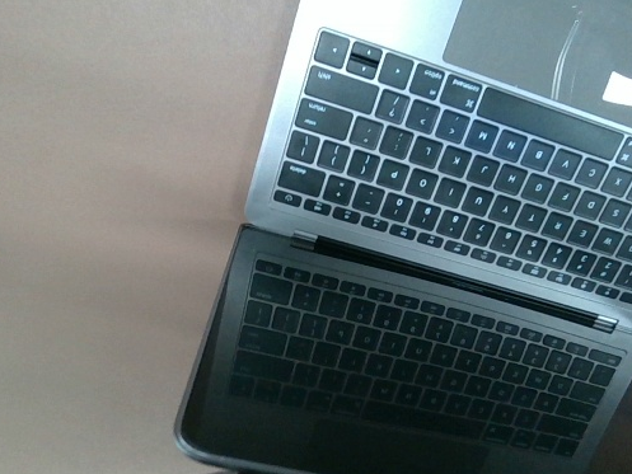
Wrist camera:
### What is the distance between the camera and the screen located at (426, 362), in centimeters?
22.1

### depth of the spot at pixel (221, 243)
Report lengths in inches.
12.3

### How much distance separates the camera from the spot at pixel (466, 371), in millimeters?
225

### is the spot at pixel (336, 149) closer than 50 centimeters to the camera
yes

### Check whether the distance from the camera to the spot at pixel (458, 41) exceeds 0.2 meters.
yes

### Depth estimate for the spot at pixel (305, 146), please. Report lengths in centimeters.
29.4

